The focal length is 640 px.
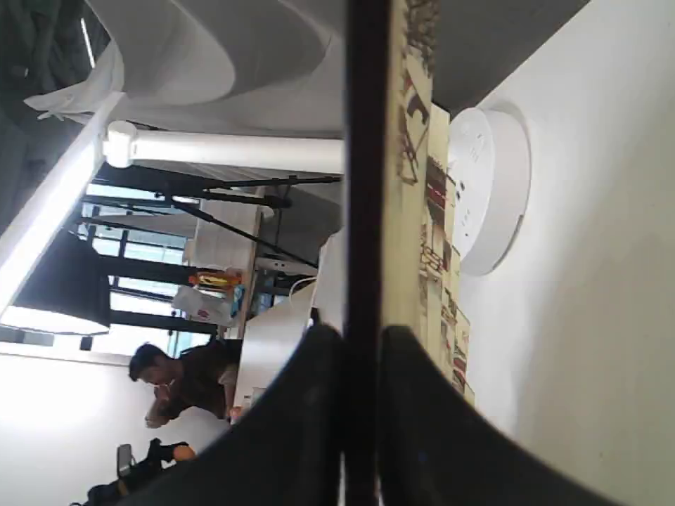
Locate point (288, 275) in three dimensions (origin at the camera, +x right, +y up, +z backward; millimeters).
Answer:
(-232, -108, -3044)

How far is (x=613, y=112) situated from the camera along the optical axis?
39.7 cm

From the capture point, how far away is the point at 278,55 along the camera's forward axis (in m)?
2.018

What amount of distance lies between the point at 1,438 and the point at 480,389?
3.776m

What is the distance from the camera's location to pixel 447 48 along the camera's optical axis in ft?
6.132

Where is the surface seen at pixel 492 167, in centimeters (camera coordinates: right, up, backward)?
(12.0, 6.6, -48.8)

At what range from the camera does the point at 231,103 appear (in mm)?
2334

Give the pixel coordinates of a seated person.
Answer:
(182, 380)

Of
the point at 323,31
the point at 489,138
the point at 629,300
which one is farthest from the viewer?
the point at 323,31

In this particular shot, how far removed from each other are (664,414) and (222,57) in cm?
194.0

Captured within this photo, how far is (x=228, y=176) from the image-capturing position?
2.672 meters

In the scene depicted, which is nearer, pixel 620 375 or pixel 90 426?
pixel 620 375

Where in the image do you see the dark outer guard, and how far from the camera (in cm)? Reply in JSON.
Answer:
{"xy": [361, 176], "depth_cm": 9.5}

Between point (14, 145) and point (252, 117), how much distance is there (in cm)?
404.2

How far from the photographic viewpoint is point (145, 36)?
197.2 centimetres

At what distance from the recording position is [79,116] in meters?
2.550

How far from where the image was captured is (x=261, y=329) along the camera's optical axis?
202.7 cm

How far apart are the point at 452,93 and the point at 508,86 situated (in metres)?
1.642

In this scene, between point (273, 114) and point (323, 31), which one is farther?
point (273, 114)
